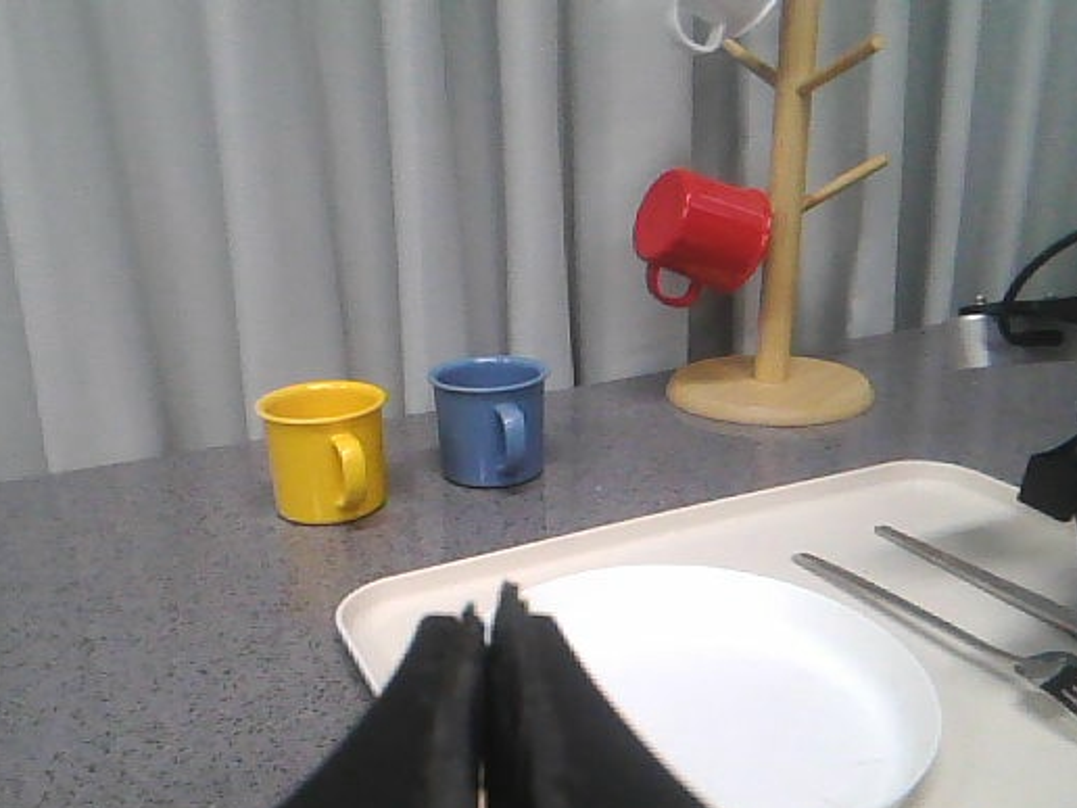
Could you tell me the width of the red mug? Around 0.093 metres
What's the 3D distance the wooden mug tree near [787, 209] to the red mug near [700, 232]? Around 0.088 metres
